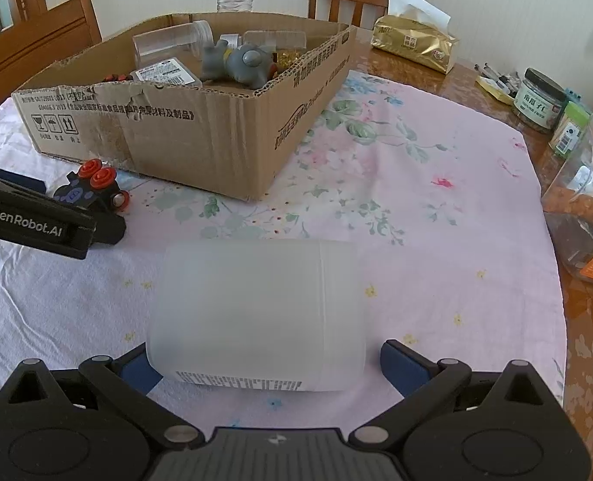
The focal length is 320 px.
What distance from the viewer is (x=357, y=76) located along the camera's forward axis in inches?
13.87

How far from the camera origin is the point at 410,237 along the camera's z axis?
19.6 centimetres

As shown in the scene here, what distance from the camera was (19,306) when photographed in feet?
0.467

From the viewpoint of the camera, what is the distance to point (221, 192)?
19.7cm

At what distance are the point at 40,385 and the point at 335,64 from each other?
30.1 centimetres

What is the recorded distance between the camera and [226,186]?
19.1cm

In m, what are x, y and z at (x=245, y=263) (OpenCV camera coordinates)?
(-0.019, 0.009, 0.121)

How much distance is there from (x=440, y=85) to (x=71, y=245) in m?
0.459

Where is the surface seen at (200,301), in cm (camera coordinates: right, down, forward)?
(-3.5, 2.2, 11.2)

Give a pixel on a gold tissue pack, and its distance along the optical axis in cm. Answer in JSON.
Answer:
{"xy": [415, 45], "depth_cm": 40.8}

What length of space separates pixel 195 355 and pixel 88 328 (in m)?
0.085

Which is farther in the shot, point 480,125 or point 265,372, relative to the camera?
point 480,125

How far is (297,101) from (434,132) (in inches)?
6.30

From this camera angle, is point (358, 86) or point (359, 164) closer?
point (359, 164)

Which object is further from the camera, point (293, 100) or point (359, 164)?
point (359, 164)

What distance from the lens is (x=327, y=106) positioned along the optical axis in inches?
11.48

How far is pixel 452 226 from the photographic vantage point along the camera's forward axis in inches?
8.11

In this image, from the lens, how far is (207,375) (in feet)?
0.339
